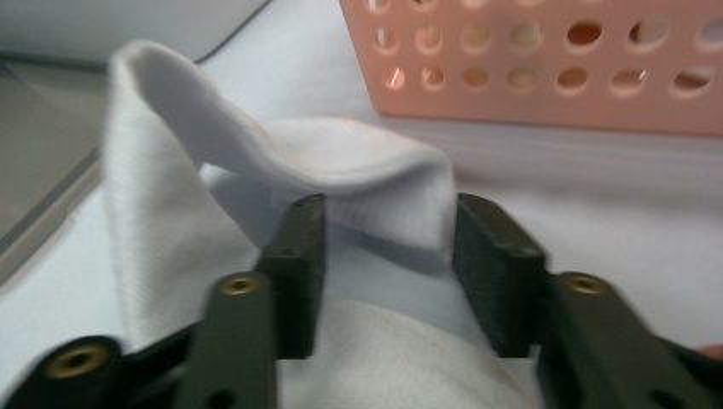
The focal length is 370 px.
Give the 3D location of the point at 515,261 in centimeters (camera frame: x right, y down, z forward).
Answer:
(2.9, 1.1, 6.8)

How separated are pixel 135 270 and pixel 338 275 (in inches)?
2.25

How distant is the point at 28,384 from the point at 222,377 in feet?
0.09

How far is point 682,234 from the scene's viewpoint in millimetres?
102

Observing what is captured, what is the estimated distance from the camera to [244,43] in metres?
0.23

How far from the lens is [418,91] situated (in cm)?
14.0

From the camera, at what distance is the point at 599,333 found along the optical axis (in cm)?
5.5

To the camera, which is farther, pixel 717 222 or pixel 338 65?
pixel 338 65

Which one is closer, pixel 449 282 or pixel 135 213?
pixel 135 213

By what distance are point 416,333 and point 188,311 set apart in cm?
5.4

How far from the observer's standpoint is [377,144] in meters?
0.11

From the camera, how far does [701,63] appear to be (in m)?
0.10

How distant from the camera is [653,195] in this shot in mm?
111

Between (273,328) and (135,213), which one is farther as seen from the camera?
(135,213)

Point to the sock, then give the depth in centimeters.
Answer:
(341, 171), 10.4 centimeters

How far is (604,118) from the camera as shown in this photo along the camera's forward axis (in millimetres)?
124

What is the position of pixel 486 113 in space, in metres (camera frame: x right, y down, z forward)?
(0.047, -0.034, 0.139)
